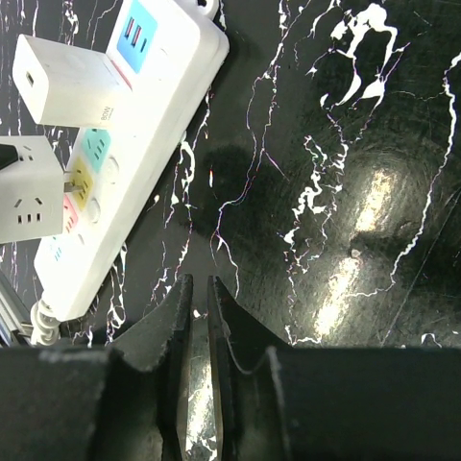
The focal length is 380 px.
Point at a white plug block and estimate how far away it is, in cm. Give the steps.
Position in the image: (17, 202)
Edge pixels: (15, 137), (17, 241)
Apparent size = √((17 − 15)² + (241 − 137)²) = 104 px
True size ≈ 7.5 cm
Depth = focal length × true size / apparent size = 380 × 7.5 / 104 = 27.4 cm
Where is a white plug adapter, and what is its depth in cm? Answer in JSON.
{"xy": [70, 85], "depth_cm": 21.3}
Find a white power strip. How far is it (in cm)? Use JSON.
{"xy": [166, 47], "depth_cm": 21.4}
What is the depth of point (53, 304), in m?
0.37
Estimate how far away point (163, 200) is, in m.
0.28
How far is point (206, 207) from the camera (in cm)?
24.8
